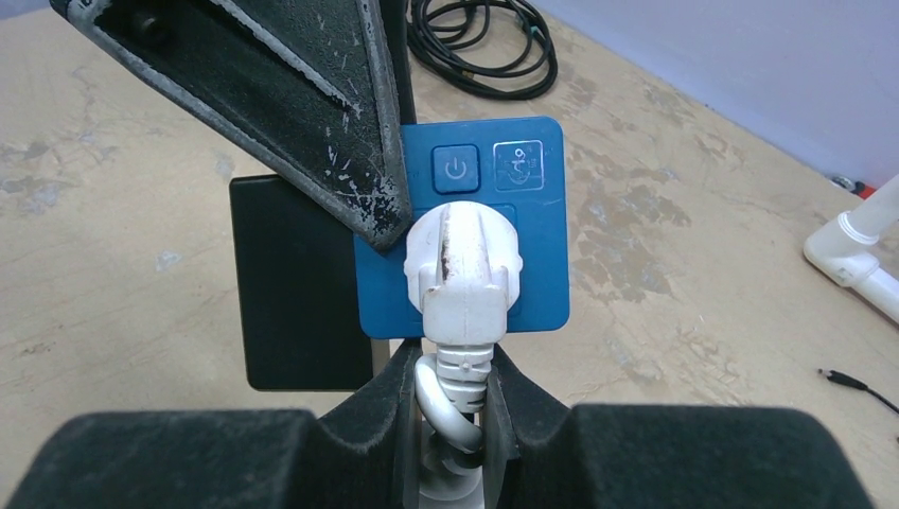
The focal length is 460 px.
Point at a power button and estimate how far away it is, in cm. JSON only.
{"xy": [457, 172], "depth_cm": 12.3}
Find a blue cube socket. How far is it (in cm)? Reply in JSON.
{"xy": [485, 161], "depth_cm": 12.4}
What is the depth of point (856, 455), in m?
0.32
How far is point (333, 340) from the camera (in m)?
0.15
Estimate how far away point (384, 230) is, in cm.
12.0
